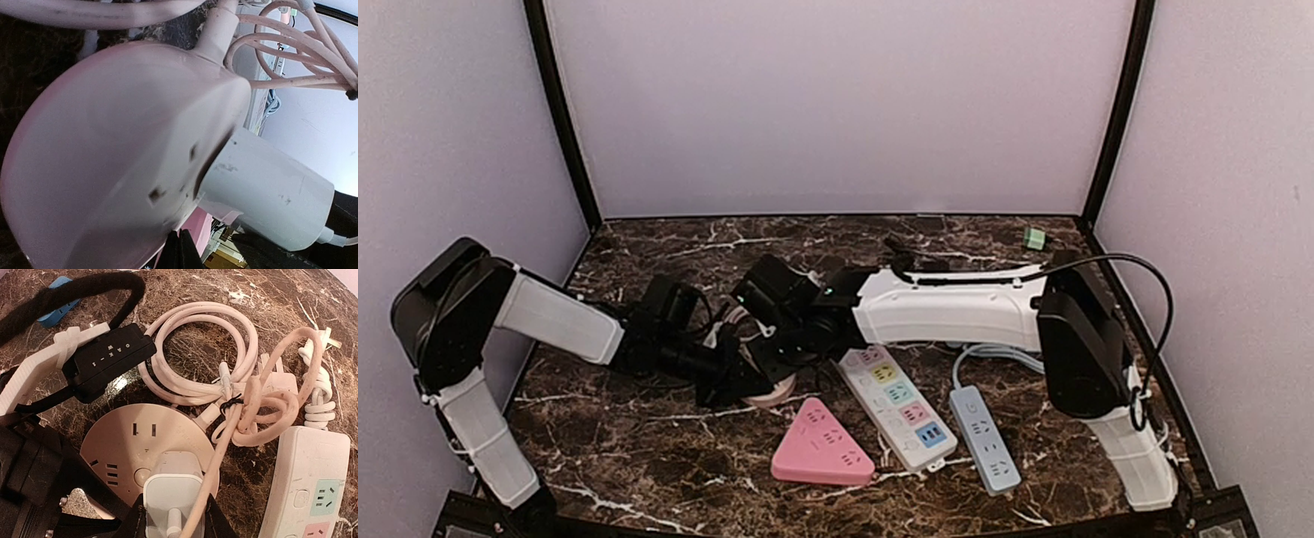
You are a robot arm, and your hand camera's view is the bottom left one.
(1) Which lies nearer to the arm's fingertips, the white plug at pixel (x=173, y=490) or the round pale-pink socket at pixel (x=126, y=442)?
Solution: the white plug
